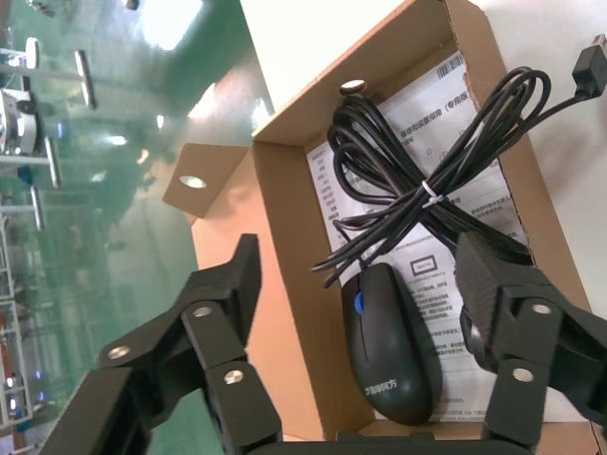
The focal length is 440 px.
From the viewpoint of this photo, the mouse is 27.7 cm away.
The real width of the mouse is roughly 5.7 cm.
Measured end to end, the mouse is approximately 10.7 cm.
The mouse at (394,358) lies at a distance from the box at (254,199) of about 16.4 cm.
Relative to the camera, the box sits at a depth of 35.2 cm.
